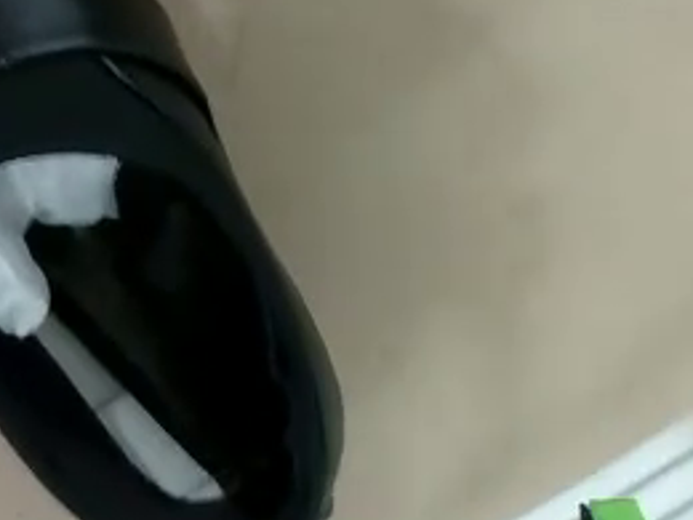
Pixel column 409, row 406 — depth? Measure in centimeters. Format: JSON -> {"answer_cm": 29.5}
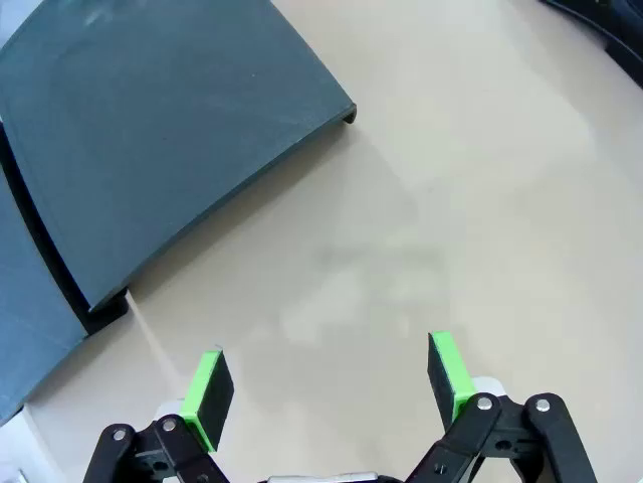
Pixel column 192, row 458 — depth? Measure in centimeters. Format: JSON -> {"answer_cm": 7.9}
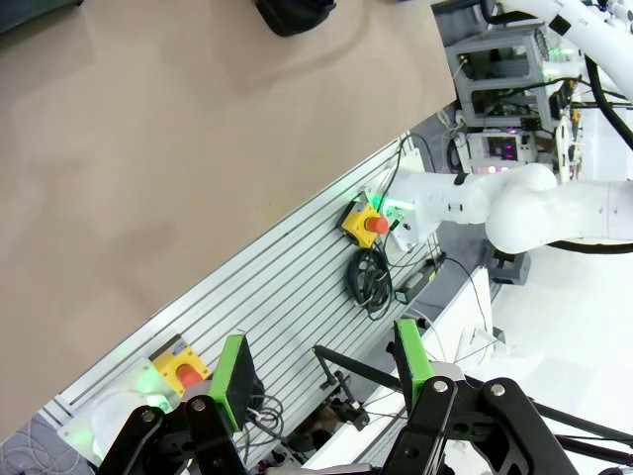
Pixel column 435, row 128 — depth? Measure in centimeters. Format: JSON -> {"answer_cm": 231.7}
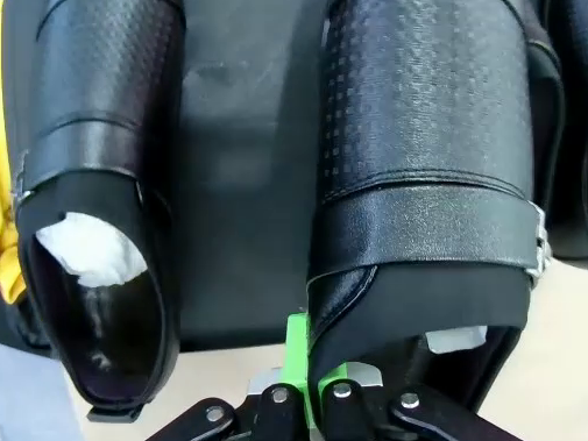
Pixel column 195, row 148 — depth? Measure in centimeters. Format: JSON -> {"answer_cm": 24.1}
